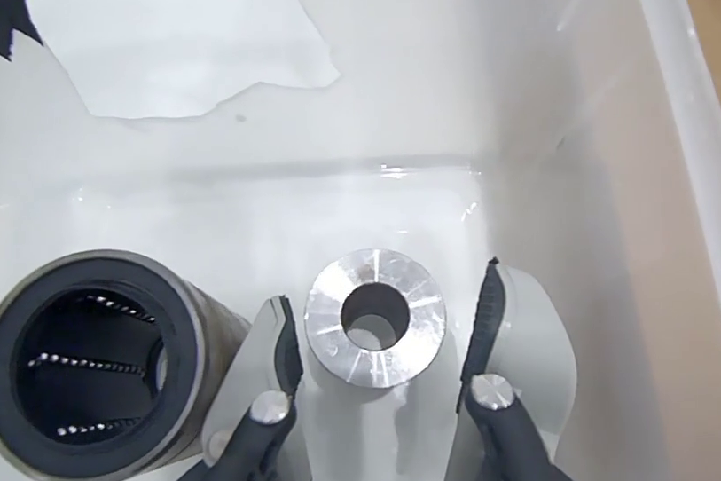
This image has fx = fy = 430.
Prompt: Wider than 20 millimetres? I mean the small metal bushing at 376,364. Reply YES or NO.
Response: YES

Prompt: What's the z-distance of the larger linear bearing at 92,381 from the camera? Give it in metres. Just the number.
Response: 0.113

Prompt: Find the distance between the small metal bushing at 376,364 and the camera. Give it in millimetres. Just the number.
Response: 112

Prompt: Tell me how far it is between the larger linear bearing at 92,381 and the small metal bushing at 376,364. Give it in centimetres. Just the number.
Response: 7.6

